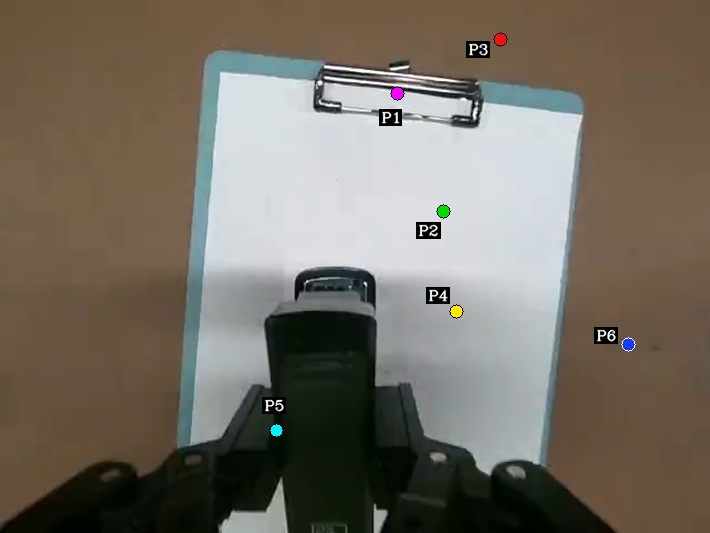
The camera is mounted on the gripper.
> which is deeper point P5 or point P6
point P6
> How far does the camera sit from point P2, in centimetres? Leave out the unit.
25.0
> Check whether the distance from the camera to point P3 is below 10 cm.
nope
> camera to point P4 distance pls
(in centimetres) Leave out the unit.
25.4
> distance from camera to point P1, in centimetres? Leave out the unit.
24.4
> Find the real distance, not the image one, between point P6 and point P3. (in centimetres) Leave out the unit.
20.0
